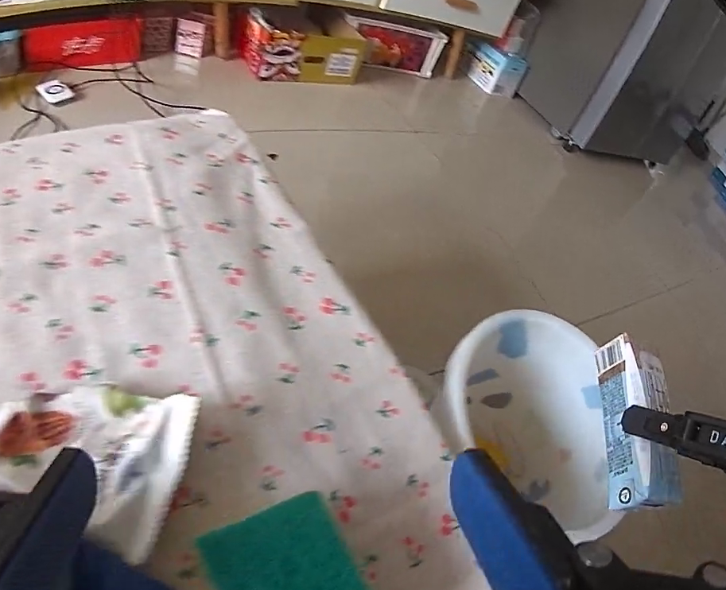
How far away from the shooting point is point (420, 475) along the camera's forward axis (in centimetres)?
25.6

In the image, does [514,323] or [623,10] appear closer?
[514,323]

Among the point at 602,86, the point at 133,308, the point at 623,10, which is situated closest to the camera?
the point at 133,308

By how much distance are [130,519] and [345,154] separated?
89.5 centimetres

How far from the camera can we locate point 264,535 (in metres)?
0.176

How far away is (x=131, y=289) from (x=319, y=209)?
60.6 centimetres

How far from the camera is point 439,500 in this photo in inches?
9.88

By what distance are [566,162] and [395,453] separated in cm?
140.4

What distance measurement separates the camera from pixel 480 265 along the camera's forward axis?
0.909m

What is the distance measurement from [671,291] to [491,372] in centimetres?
109.6

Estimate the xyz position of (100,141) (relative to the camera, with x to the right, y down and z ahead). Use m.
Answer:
(-0.193, -0.121, 0.318)

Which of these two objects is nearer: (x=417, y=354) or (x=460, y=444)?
(x=460, y=444)

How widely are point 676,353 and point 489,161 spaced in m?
0.672

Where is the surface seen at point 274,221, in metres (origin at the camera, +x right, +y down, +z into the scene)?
(-0.061, -0.052, 0.338)

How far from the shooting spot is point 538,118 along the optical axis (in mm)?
1566

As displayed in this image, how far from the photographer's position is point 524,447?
47.1 centimetres

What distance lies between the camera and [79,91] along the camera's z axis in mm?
851

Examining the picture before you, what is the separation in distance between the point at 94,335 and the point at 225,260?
0.094m

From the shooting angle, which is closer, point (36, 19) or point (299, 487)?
point (299, 487)

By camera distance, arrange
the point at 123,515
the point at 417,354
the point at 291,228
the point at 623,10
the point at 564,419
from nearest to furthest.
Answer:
1. the point at 123,515
2. the point at 291,228
3. the point at 564,419
4. the point at 417,354
5. the point at 623,10

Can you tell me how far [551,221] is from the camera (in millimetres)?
1132

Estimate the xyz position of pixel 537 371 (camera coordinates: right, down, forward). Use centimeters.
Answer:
(16.1, 6.7, 42.5)

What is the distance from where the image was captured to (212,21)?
1011 millimetres
